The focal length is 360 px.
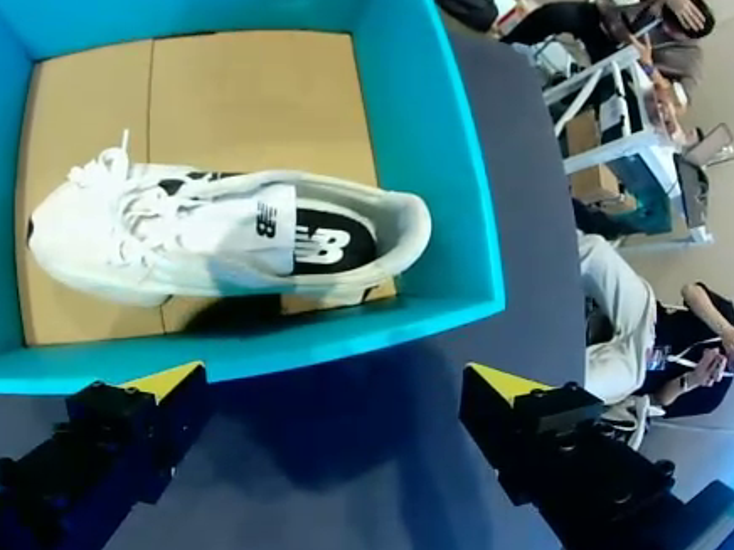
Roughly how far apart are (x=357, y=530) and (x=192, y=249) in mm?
341

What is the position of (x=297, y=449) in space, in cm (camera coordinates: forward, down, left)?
(29.8, 16.5, 6.1)

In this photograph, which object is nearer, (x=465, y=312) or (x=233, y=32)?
(x=465, y=312)

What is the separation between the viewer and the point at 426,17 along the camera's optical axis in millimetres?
208

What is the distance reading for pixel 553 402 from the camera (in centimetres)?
7.9

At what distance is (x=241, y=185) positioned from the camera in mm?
190

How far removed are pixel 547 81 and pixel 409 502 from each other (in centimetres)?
204.8

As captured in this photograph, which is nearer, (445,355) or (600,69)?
(445,355)

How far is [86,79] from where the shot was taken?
0.22 metres

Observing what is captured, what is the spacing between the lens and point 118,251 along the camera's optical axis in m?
0.17

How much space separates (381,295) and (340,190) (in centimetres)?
12.5

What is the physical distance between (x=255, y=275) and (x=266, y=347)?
0.04 meters

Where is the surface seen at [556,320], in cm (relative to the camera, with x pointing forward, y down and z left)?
(43.4, 6.7, -25.9)

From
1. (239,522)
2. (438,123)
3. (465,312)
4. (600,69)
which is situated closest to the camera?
(465,312)

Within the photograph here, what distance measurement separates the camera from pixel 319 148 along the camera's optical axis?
30.9 cm

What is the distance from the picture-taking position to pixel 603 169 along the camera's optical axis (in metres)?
0.93

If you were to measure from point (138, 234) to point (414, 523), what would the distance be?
41.3 centimetres

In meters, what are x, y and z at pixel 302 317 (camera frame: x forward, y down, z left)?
(0.281, 0.034, 0.051)

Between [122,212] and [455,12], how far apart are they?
1.87 m

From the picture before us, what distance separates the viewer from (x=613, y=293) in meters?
0.98

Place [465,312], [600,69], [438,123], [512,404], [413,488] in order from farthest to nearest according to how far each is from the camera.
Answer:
[600,69] → [413,488] → [438,123] → [465,312] → [512,404]

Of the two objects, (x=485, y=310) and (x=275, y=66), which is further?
(x=275, y=66)

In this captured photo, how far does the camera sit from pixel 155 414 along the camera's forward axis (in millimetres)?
71
